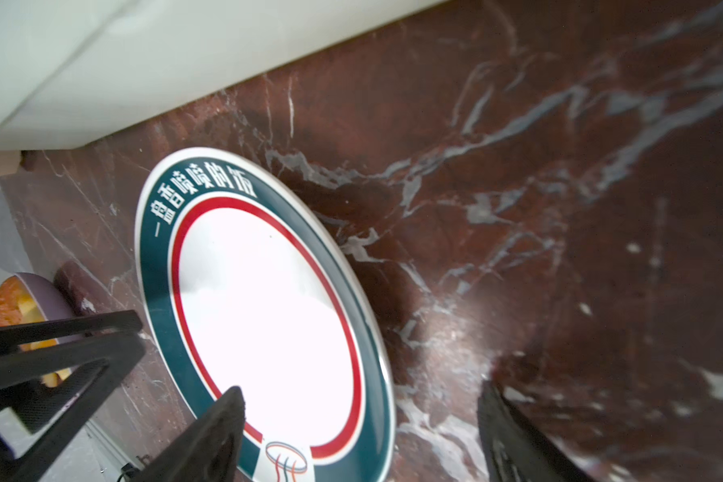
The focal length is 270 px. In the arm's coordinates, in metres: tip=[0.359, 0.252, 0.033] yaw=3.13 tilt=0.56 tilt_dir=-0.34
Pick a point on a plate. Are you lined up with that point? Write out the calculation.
Plate: pixel (259, 313)
Going straight down, the gripper lands at: (372, 382)
Error right in the image ≈ -0.073 m
Error up in the image ≈ 0.002 m
Image right, in the arm's axes = (cos(yaw), sin(yaw)) = (cos(3.13), sin(3.13)) = (-1.000, 0.012)
Image up, in the arm's axes = (-sin(yaw), cos(yaw)) = (-0.012, -1.000)
Move = error right × image right + error up × image up = -0.073 × (-1.000, 0.012) + 0.002 × (-0.012, -1.000) = (0.073, -0.003) m
Target = tip + move = (0.359, 0.252) + (0.073, -0.003) = (0.432, 0.249) m
Length of the move = √(0.073² + (-0.003)²) = 0.073 m
Lined up (within 0.02 m)? 0.073 ≥ 0.02, so no
